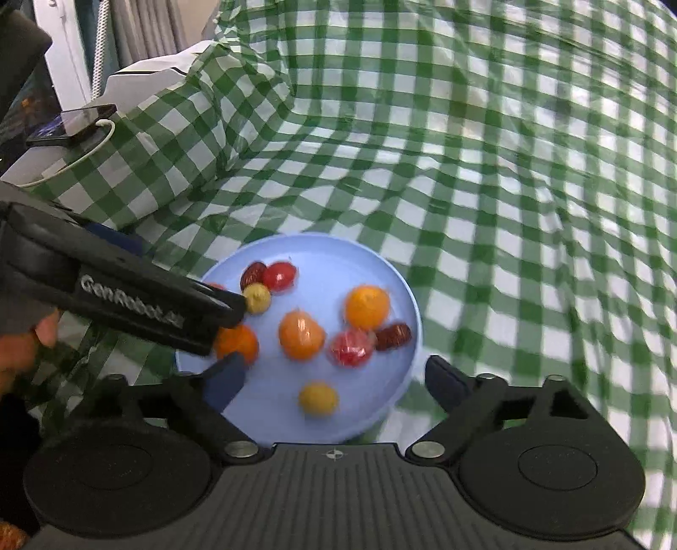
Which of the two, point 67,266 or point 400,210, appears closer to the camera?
point 67,266

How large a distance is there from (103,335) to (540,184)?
57.9 cm

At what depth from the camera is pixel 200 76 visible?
1.105 ft

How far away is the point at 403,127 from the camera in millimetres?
467

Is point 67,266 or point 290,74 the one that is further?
point 290,74

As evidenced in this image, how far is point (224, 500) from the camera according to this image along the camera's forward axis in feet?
0.14

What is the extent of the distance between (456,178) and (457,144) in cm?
9.6

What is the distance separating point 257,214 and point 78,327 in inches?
9.42

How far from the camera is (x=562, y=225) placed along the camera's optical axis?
1.093 feet

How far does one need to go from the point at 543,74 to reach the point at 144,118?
58.2 centimetres

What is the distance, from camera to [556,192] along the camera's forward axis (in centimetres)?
37.3

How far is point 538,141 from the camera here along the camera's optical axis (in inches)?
15.34

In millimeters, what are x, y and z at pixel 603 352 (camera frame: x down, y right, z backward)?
(70, 267, -228)

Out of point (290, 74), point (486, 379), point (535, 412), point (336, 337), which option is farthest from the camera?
point (290, 74)

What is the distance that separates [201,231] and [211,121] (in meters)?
0.17

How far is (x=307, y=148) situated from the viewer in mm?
458

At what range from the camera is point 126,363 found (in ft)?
0.75

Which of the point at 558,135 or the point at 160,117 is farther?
the point at 558,135

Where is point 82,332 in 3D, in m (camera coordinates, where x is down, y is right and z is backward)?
(0.048, -0.250, -0.234)

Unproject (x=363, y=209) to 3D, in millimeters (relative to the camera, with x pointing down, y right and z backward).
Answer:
(-87, 31, -368)

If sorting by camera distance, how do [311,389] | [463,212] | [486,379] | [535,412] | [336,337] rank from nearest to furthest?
[535,412]
[486,379]
[311,389]
[336,337]
[463,212]

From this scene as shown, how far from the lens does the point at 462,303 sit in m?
0.28
